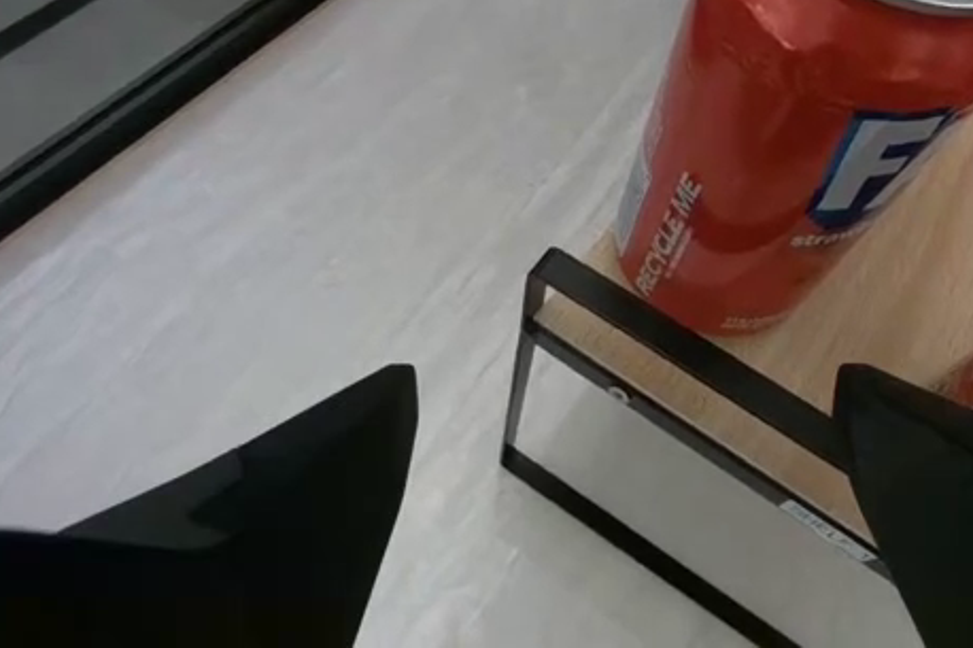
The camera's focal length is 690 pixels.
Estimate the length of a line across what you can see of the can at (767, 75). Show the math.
Actual size ≈ 5.5 cm
Endpoints: (677, 41), (935, 139)
Size in pixels = √((935 − 677)² + (139 − 41)²) = 276 px
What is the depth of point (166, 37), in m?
0.454
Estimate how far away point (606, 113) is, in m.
0.456
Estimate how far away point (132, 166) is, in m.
0.394
